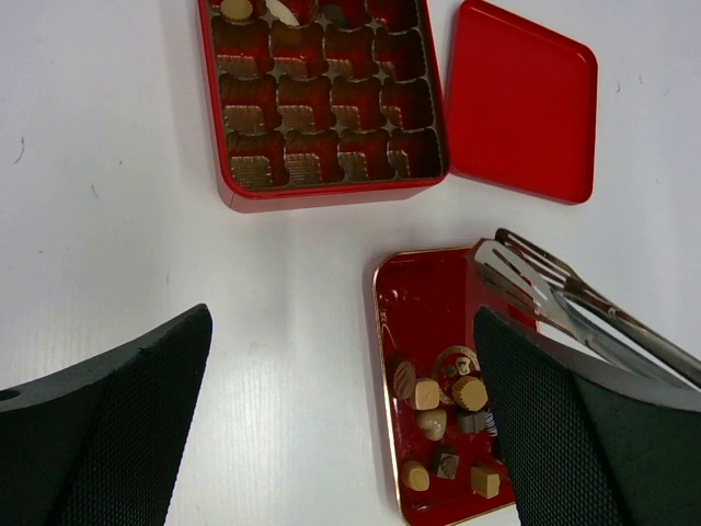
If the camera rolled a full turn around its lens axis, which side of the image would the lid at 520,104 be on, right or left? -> Right.
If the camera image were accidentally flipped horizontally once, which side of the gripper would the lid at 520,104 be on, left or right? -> Left.
